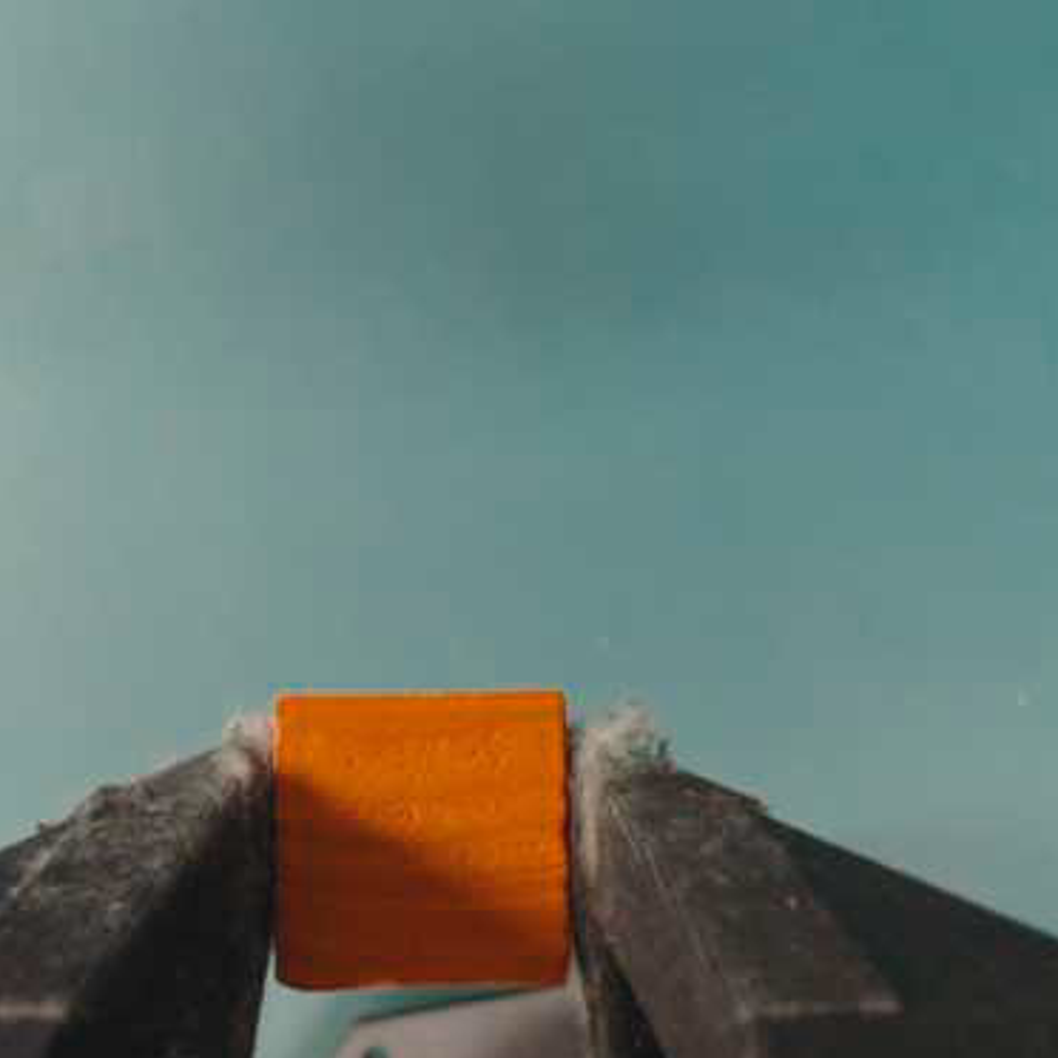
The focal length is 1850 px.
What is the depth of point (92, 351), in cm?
36.1
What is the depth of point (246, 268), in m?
0.358
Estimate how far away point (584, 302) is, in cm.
35.2
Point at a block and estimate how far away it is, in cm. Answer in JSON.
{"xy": [422, 803], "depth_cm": 15.2}
